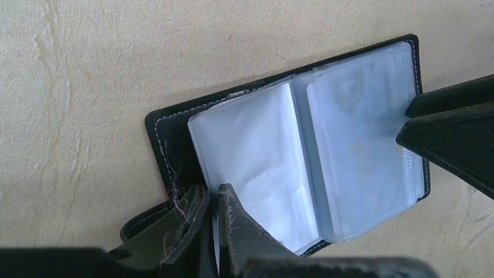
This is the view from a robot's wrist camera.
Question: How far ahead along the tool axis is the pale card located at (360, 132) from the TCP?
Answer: About 3.5 centimeters, forward only.

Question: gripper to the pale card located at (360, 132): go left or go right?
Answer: Hmm, right.

